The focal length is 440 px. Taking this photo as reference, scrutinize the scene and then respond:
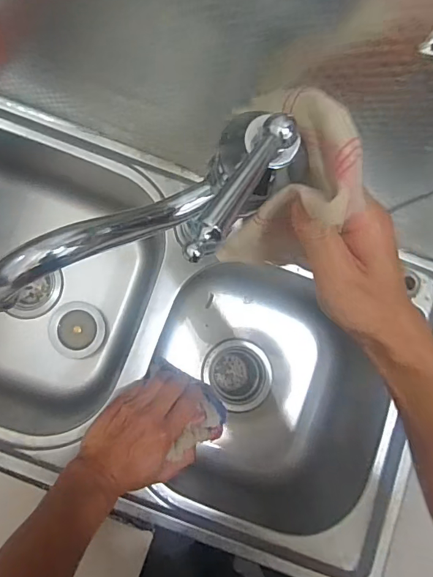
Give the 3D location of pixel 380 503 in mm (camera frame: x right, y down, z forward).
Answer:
(183, 248, 572)

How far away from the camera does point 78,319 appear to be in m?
0.68

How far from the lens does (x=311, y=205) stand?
27.1cm

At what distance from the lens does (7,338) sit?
65.6 cm

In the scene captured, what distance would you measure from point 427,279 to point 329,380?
0.21 m

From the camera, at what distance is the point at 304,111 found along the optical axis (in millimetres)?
295

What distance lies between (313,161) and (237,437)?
0.52 m

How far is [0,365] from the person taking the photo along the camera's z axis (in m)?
0.64

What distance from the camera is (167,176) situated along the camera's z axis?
0.55 meters

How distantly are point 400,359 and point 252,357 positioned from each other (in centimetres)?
42.6

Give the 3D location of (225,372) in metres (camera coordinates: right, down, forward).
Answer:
(0.005, 0.142, 0.782)

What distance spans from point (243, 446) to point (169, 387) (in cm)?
25.3

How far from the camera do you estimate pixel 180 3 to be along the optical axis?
2.183ft

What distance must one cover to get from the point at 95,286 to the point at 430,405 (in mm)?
503

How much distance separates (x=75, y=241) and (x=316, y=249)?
160mm

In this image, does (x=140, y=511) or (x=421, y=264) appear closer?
(x=140, y=511)

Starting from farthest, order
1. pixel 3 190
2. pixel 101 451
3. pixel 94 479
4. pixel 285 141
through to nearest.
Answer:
pixel 3 190, pixel 101 451, pixel 94 479, pixel 285 141

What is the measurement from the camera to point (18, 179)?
2.222 ft

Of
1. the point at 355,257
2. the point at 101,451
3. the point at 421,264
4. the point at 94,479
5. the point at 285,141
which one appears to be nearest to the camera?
the point at 285,141

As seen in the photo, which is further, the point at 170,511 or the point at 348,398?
the point at 348,398

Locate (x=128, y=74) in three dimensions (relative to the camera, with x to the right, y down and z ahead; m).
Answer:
(-0.157, -0.373, 0.707)

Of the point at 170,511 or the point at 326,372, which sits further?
the point at 326,372

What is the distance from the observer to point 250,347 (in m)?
0.75
